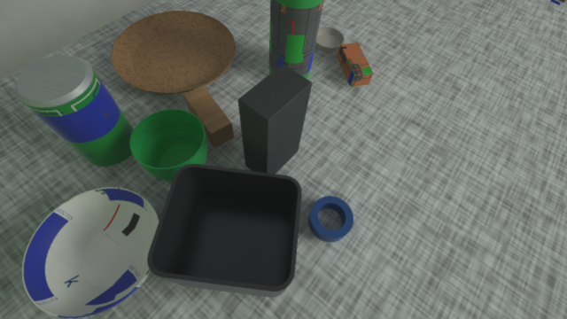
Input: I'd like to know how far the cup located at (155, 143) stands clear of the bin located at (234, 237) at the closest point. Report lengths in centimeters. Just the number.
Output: 1.2
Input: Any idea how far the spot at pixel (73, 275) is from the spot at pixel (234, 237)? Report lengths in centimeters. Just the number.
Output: 16.3
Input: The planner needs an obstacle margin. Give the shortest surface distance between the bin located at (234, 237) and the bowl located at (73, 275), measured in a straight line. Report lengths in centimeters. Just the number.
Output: 0.5
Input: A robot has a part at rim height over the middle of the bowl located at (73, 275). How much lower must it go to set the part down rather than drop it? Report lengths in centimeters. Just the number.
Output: 4.0
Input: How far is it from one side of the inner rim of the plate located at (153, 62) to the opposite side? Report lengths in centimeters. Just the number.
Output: 18.2
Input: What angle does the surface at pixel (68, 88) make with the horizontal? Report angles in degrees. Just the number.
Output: 2
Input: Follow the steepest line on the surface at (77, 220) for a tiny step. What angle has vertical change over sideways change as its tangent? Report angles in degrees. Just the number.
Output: 52
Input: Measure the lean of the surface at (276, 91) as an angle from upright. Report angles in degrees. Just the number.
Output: 90
